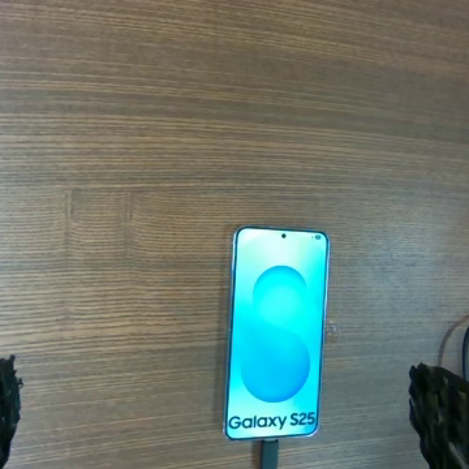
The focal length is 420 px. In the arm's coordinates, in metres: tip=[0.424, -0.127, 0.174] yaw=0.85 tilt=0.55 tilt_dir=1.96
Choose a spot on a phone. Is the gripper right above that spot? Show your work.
Phone: at (282, 255)
Going straight down, the gripper lands at: (145, 293)
Offset right in the image ≈ 0.092 m
Offset up in the image ≈ 0.025 m
Image right, in the arm's axes = (cos(yaw), sin(yaw)) = (cos(0.85), sin(0.85)) = (0.660, 0.751)
Image up, in the arm's axes = (-sin(yaw), cos(yaw)) = (-0.751, 0.660)
Move = offset right · image right + offset up · image up = 0.092 · (0.660, 0.751) + 0.025 · (-0.751, 0.660) = (0.042, 0.086) m
Goal = tip + move = (0.424, -0.127) + (0.042, 0.086) = (0.466, -0.041) m
Length of the move = √(0.042² + 0.086²) = 0.096 m
Lined up (within 0.02 m)? 0.096 ≥ 0.02, so no
